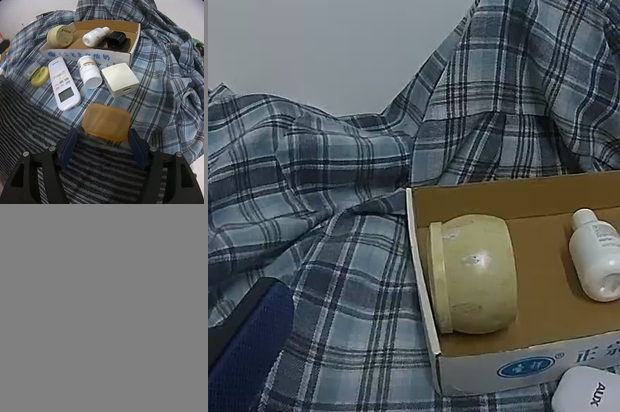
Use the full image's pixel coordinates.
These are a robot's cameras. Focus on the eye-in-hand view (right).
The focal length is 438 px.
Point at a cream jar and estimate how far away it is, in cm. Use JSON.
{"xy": [475, 279], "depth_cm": 22.9}
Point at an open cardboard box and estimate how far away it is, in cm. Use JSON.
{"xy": [591, 356], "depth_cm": 22.1}
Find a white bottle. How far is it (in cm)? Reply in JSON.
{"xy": [601, 265], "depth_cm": 28.0}
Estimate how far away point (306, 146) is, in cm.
36.5
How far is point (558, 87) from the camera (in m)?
0.36
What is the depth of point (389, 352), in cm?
24.7
